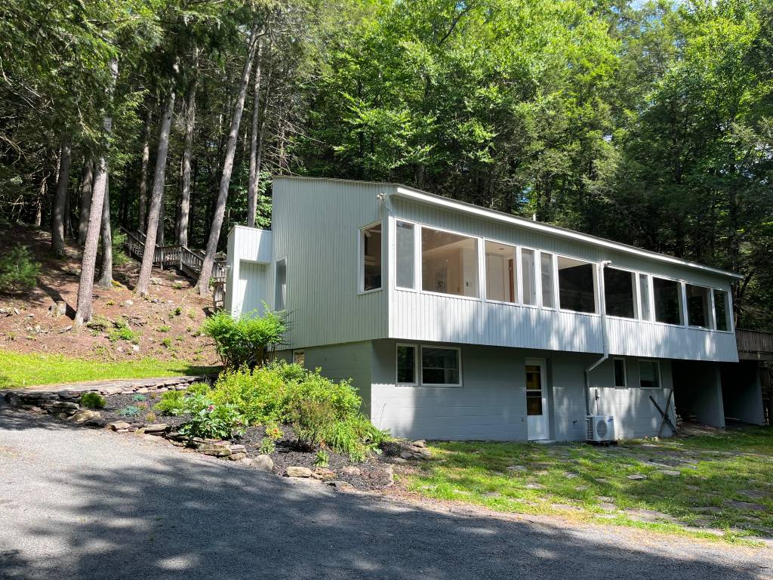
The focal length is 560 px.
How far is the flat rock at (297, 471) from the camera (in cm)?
750.4
